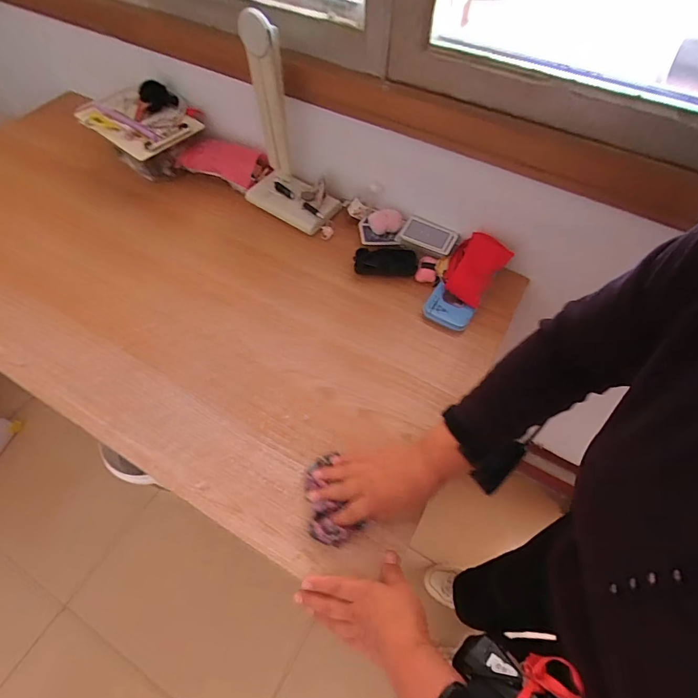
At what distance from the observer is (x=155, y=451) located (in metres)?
0.543

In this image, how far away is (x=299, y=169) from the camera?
0.766 meters

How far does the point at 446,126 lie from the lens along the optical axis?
60.4 centimetres

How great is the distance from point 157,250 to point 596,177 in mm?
723

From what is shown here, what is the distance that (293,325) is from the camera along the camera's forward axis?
65.6cm

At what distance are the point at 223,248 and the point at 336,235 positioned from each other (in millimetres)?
210

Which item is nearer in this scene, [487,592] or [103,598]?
[487,592]

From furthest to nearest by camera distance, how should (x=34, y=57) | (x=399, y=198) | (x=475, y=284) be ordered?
(x=34, y=57), (x=399, y=198), (x=475, y=284)

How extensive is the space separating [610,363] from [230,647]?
1135 millimetres

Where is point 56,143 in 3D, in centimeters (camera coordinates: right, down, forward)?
(-64.6, -45.5, 88.8)

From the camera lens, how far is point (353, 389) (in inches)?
23.67

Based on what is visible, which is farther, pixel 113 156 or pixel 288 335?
pixel 113 156

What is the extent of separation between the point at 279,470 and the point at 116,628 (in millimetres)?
894

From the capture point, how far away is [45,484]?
129.5cm

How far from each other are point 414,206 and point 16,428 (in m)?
1.422

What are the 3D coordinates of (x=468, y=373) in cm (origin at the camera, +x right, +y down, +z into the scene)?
(18.5, 3.8, 61.8)

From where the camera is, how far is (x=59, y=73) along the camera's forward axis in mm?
1004

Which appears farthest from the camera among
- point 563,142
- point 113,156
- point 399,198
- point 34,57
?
point 34,57

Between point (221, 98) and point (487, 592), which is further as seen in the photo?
point (487, 592)

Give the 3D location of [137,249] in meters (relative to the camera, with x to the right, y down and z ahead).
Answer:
(-0.387, -0.183, 0.736)

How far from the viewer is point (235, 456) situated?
1.786 ft

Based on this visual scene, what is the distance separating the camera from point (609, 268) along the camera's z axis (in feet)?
2.114

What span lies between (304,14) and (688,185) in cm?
59.9
